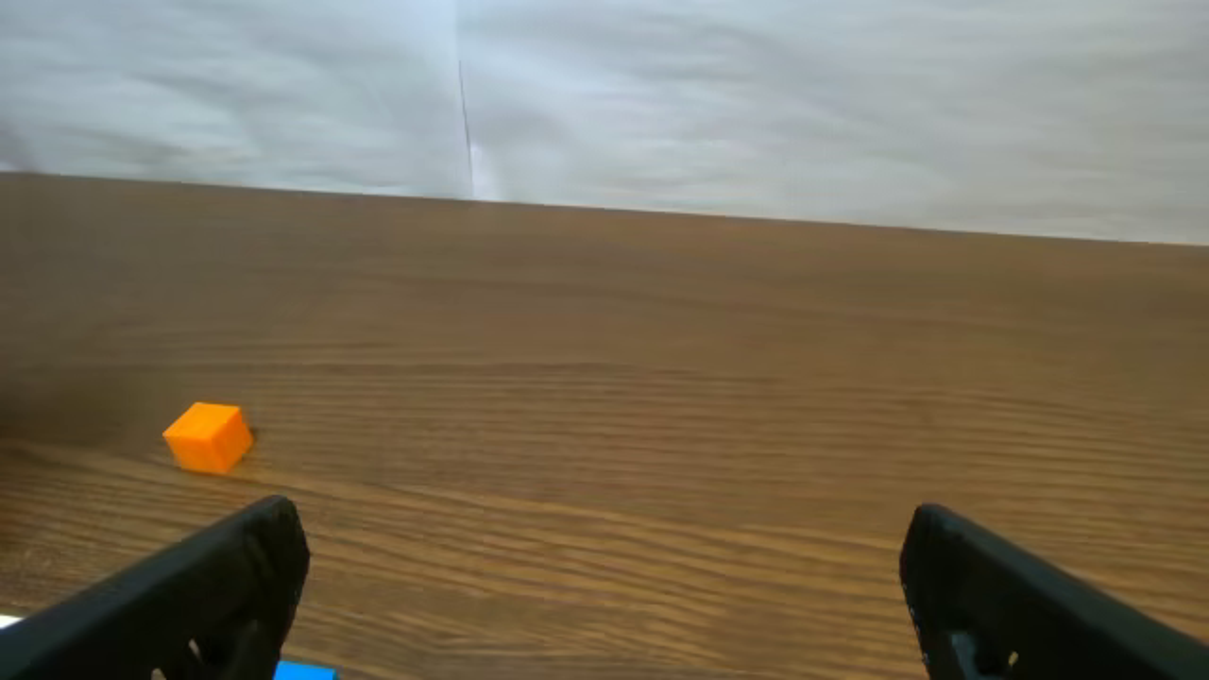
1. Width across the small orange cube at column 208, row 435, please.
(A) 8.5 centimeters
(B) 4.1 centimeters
(B) 4.1 centimeters
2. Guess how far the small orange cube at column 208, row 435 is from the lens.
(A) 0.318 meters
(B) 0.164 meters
(A) 0.318 meters
